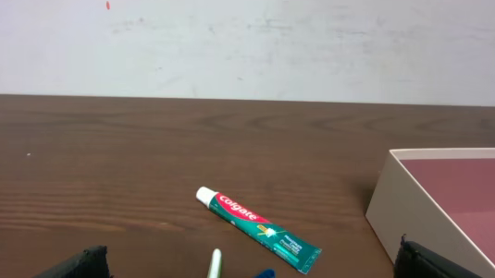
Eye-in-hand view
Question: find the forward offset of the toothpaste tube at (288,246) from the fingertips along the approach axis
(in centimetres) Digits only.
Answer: 14.9

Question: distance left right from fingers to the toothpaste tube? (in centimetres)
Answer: 4.1 to the right

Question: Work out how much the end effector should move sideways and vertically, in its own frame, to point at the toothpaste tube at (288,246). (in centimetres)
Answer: 4.1 to the right, 13.5 down

